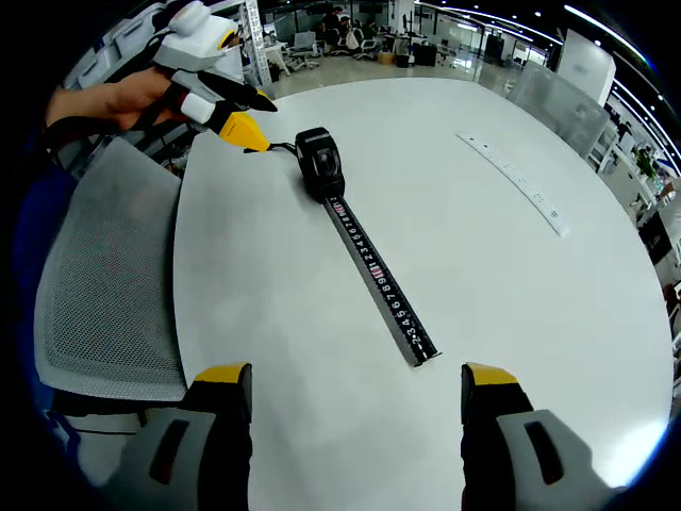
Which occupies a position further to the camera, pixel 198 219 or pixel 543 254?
pixel 198 219

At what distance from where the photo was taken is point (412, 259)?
0.823 feet

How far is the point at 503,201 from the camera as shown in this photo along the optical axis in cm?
29.4

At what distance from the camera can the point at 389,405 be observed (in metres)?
0.18

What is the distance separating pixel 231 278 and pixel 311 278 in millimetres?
101

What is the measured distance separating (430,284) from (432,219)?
92 millimetres

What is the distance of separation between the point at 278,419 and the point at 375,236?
0.750 ft

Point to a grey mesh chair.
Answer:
(101,277)

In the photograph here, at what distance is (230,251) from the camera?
26.6 cm

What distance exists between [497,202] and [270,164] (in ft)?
1.25

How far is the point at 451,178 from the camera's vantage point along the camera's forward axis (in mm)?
318

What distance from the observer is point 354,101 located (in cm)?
47.8

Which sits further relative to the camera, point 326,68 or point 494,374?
point 326,68

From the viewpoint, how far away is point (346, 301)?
0.23 meters

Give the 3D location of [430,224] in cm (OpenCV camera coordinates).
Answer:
(10.3, -4.7, 27.4)

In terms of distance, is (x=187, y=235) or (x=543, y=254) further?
(x=187, y=235)

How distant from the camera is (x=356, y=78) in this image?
2.68 meters

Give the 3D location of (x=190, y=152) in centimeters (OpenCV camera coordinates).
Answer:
(-41.2, -28.3, 43.3)
